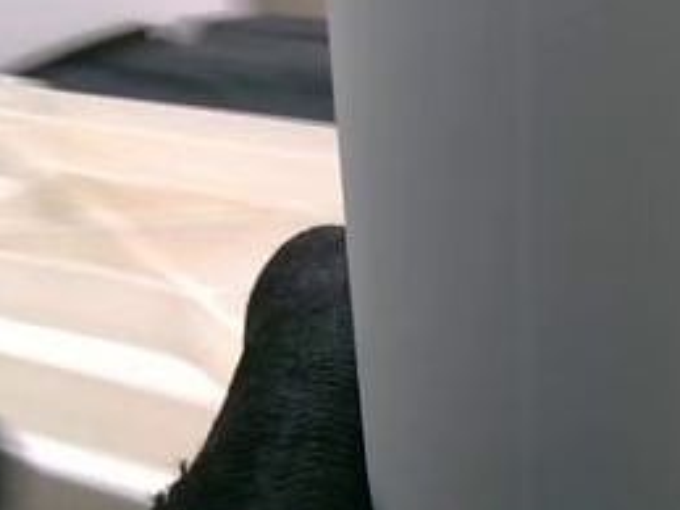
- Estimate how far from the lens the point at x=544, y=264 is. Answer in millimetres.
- 52 millimetres.
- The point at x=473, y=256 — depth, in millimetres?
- 54 millimetres.
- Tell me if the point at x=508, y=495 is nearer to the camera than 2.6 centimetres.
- No.
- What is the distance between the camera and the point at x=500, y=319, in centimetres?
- 5.4 centimetres.
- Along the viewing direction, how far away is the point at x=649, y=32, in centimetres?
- 5.1 centimetres.
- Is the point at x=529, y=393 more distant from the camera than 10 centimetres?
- No.
